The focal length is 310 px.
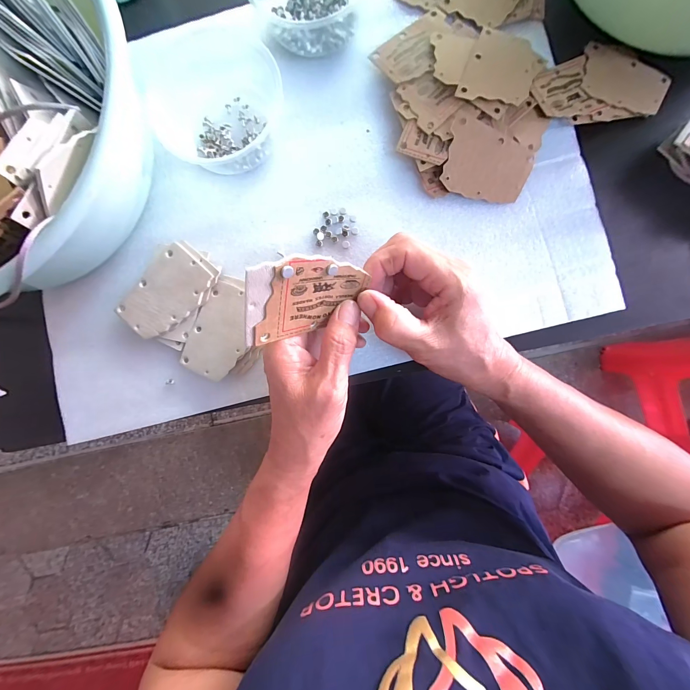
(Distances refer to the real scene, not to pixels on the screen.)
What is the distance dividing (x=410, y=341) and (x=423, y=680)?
177mm

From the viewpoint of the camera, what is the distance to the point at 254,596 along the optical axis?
242 millimetres

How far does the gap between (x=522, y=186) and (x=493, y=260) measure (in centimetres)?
6.9

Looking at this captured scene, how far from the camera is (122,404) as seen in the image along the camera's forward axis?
0.29 metres

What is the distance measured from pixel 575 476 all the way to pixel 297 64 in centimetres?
44.7

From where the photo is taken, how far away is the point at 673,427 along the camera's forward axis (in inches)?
31.42

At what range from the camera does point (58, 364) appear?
0.30 metres

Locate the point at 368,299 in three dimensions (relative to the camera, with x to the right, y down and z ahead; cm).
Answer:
(1.5, -3.0, 20.2)

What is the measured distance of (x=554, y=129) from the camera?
0.27m

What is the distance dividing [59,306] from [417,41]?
1.368ft

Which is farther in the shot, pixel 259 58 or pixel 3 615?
pixel 3 615

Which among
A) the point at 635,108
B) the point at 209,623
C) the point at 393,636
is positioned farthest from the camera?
the point at 635,108

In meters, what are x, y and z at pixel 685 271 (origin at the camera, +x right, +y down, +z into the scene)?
(0.297, -0.064, 0.269)

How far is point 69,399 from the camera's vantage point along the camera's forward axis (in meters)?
0.29

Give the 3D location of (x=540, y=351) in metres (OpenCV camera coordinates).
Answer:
(0.636, 0.020, 1.000)

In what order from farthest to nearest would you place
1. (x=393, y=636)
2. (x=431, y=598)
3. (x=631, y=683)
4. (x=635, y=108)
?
(x=635, y=108)
(x=431, y=598)
(x=393, y=636)
(x=631, y=683)

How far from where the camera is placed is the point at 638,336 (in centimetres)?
98.3

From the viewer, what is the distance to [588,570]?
50.0cm

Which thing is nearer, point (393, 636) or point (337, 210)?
point (393, 636)

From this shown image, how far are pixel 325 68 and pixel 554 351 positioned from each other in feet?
3.35

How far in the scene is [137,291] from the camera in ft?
0.93

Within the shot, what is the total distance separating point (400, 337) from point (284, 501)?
5.69 inches
